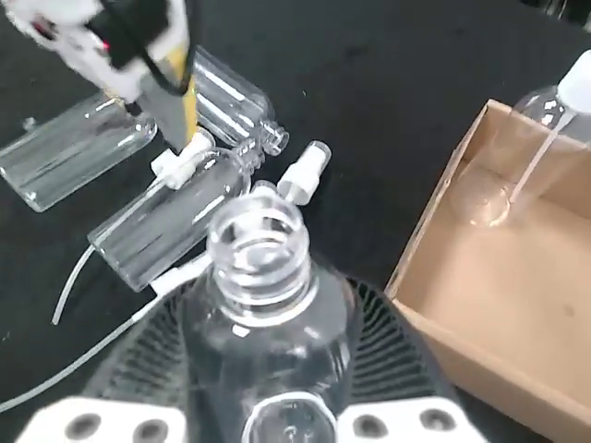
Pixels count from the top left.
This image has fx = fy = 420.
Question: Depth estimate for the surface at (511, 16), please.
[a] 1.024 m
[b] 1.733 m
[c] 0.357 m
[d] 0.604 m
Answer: [c]

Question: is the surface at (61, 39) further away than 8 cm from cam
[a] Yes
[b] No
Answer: [a]

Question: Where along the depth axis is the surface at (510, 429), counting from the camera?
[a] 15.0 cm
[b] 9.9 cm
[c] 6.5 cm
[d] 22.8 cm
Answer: [d]

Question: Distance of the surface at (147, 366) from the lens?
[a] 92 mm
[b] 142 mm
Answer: [a]

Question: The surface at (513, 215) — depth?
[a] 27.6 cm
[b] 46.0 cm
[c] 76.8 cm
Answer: [a]

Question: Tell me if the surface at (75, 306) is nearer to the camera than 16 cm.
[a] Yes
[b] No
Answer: [b]

